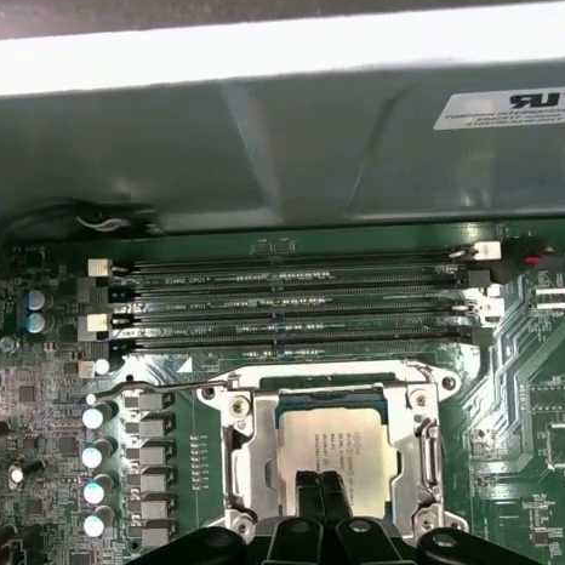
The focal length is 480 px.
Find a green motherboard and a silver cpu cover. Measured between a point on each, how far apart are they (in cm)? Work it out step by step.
Green motherboard: at (559, 407), depth ≈ 18.5 cm
Silver cpu cover: at (360, 420), depth ≈ 17.9 cm
Difference across the image ≈ 7.8 cm
Depth difference = 18.5 - 17.9 = 0.6 cm
Straight-line distance = √(difference across the image² + depth difference²) = √(7.8² + 0.6²) = 7.8 cm
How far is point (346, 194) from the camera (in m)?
0.149
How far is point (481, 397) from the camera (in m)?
0.186
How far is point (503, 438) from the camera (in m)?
0.185
